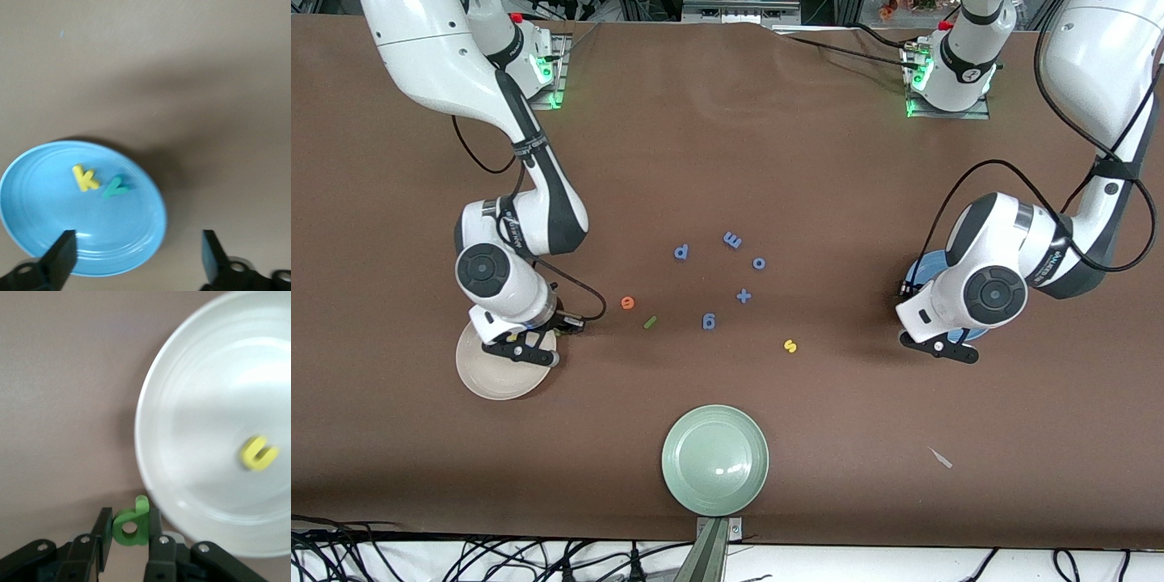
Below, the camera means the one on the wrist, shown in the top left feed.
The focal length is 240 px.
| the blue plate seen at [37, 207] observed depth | 291 millimeters |
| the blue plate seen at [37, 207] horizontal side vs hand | Left |
